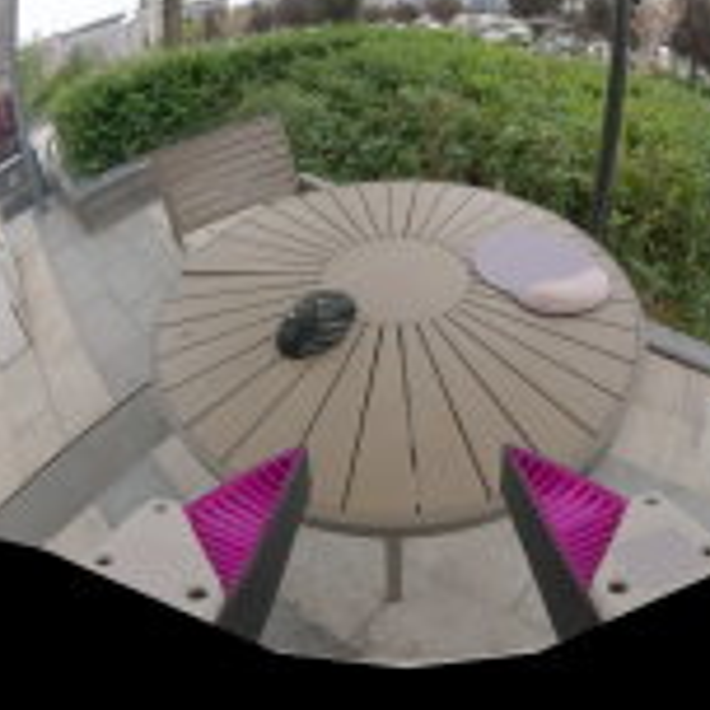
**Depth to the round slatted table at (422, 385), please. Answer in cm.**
49.3 cm from the camera.

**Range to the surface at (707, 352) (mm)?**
1362 mm.

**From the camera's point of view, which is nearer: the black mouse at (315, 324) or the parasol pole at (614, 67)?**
Looks like the black mouse.

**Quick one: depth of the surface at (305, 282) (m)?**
Depth: 0.664 m.

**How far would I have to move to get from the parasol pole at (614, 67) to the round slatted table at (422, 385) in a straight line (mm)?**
Roughly 1002 mm.

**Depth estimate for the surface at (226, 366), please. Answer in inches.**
The camera is 21.3 in from the surface at (226, 366).

